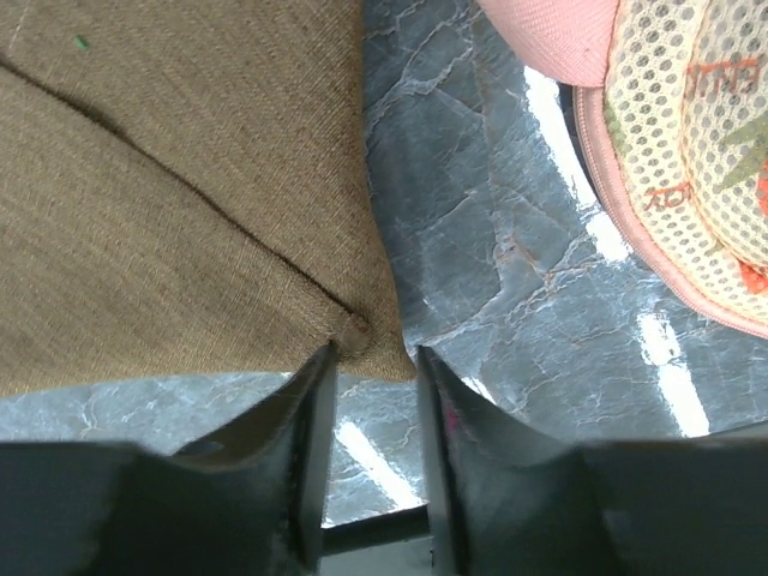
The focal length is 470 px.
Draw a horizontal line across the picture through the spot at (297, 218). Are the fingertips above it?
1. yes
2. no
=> 2.
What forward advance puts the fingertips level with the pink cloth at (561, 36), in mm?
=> 32 mm
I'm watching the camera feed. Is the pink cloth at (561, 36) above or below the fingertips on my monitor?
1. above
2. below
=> 1.
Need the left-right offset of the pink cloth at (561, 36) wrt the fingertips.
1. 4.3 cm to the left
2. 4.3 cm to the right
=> 2.
